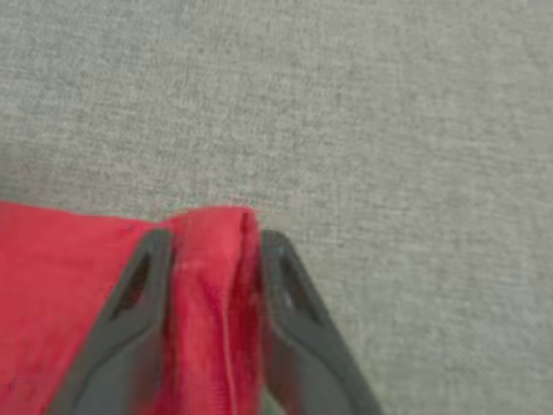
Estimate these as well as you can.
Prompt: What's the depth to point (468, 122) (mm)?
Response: About 135 mm

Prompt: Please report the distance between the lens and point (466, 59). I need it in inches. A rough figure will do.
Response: About 6 in

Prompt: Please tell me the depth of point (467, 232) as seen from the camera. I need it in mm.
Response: About 120 mm

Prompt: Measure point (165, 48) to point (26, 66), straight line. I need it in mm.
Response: About 34 mm

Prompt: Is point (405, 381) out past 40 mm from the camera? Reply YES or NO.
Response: YES

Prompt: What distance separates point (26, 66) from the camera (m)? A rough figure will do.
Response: About 0.12 m

